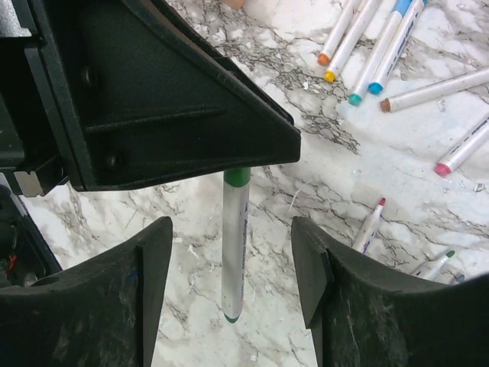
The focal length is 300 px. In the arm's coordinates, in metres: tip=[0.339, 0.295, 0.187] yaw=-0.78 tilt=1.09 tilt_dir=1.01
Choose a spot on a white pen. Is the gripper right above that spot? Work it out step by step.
White pen: pixel (477, 137)
Going straight down, the gripper lands at: (237, 222)
Gap right in the picture ≈ 0.155 m
Gap up in the picture ≈ 0.071 m
Picture right, in the arm's axes = (cos(yaw), sin(yaw)) = (cos(-0.78), sin(-0.78)) = (0.711, -0.703)
Picture up, in the arm's axes = (-sin(yaw), cos(yaw)) = (0.703, 0.711)
Move = gap right * picture right + gap up * picture up = 0.155 * (0.711, -0.703) + 0.071 * (0.703, 0.711) = (0.160, -0.058) m
Goal = tip + move = (0.339, 0.295) + (0.160, -0.058) = (0.499, 0.237) m
Distance to move = sqrt(0.160^2 + (-0.058)^2) = 0.170 m
Lined up (within 0.02 m)? 0.170 >= 0.02, so no
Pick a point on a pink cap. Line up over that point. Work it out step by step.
Pink cap: pixel (442, 168)
Going straight down, the gripper lands at: (237, 222)
Gap right in the picture ≈ 0.127 m
Gap up in the picture ≈ 0.048 m
Picture right, in the arm's axes = (cos(yaw), sin(yaw)) = (cos(-0.78), sin(-0.78)) = (0.711, -0.703)
Picture up, in the arm's axes = (-sin(yaw), cos(yaw)) = (0.703, 0.711)
Move = gap right * picture right + gap up * picture up = 0.127 * (0.711, -0.703) + 0.048 * (0.703, 0.711) = (0.124, -0.055) m
Goal = tip + move = (0.339, 0.295) + (0.124, -0.055) = (0.463, 0.240) m
Distance to move = sqrt(0.124^2 + (-0.055)^2) = 0.136 m
Lined up to begin with (within 0.02 m)? 0.136 >= 0.02, so no
